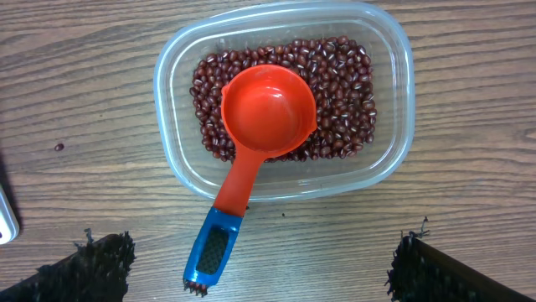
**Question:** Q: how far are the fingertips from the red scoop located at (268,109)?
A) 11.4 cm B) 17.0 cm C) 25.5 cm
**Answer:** A

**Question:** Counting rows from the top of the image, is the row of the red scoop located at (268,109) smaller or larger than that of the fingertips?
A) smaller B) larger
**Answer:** A

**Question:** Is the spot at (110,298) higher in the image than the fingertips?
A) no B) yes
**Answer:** A

